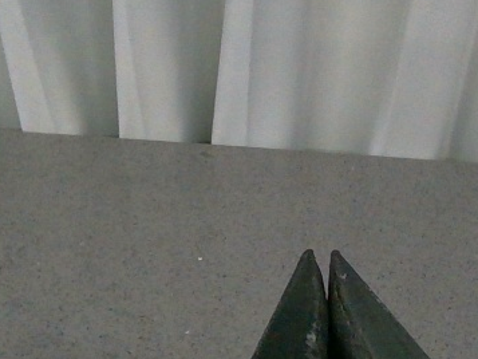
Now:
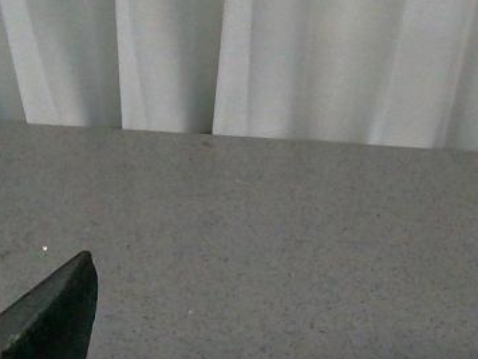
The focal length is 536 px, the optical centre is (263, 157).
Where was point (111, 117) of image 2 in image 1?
[108, 125]
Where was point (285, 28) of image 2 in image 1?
[287, 37]
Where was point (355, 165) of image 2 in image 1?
[357, 176]
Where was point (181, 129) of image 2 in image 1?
[179, 138]
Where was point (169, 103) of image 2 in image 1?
[167, 112]
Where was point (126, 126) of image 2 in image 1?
[123, 135]
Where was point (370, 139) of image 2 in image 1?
[372, 150]
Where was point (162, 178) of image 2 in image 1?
[160, 190]
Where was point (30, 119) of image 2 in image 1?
[25, 127]
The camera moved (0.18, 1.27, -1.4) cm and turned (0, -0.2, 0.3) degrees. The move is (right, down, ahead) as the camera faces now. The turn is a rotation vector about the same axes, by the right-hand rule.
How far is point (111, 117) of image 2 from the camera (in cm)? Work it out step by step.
Same point in image 1: (108, 125)
Lens distortion: small
With the camera's turn undone = (108, 125) rotated by (0, 0.2, -0.3) degrees = (110, 126)
Shift in y = 126 − 117 = 9 px, too small to triangulate
Depth by eye ≈ 75.0 cm
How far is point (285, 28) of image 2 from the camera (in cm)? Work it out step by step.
Same point in image 1: (287, 37)
Lens distortion: small
With the camera's turn undone = (287, 37) rotated by (0, 0.2, -0.3) degrees = (288, 37)
Shift in y = 37 − 28 = 9 px, too small to triangulate
Depth by eye ≈ 62.3 cm
